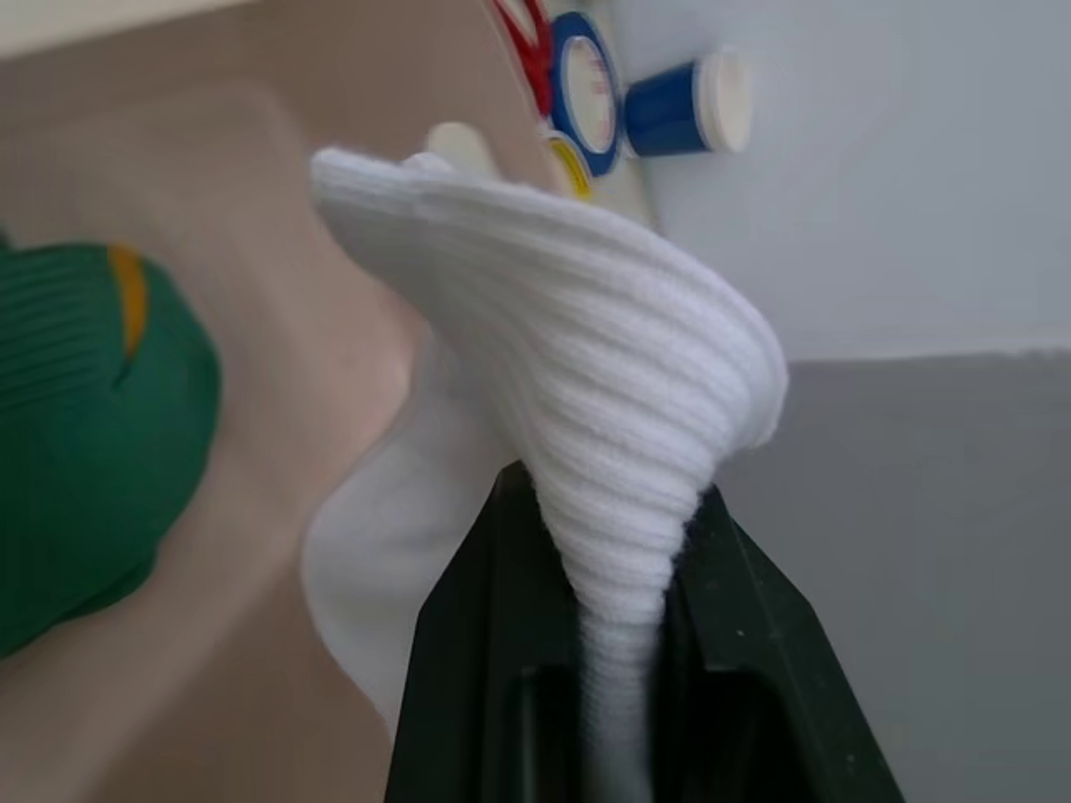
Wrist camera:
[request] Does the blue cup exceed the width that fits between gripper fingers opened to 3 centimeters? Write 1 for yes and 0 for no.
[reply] 1
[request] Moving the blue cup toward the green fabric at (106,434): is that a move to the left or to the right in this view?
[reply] left
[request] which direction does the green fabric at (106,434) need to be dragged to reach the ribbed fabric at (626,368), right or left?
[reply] right
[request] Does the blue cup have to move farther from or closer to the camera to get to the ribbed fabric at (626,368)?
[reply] closer
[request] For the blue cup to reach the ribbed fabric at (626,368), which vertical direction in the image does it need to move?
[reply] down
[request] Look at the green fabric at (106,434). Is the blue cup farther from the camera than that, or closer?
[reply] farther
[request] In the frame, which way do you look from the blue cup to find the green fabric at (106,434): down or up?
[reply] down
